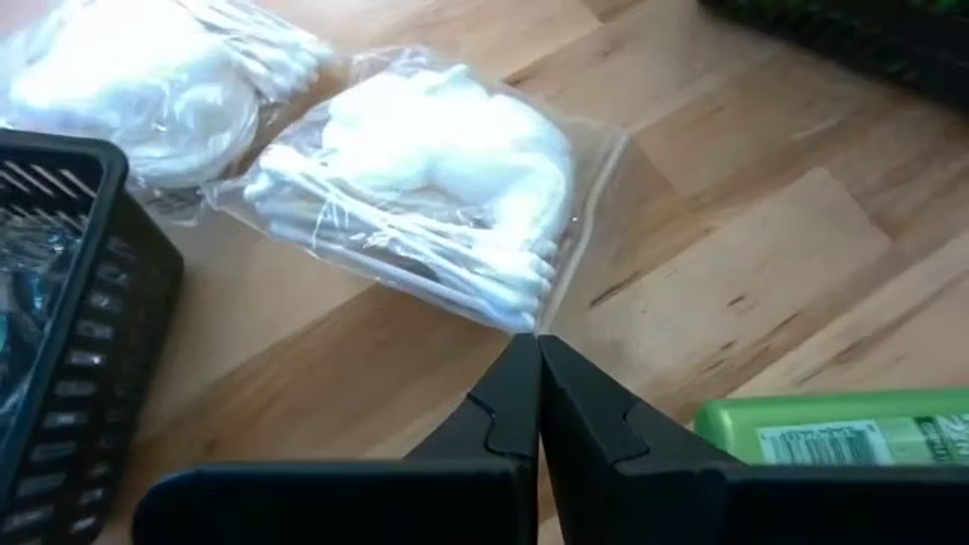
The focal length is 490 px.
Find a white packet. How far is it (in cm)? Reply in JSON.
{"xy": [432, 182], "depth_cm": 14.2}
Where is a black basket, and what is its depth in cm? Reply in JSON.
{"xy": [62, 173], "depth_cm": 12.1}
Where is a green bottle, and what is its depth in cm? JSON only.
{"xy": [880, 429], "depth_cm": 12.3}
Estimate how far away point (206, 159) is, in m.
0.155
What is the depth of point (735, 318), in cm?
15.5
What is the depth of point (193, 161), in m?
0.154
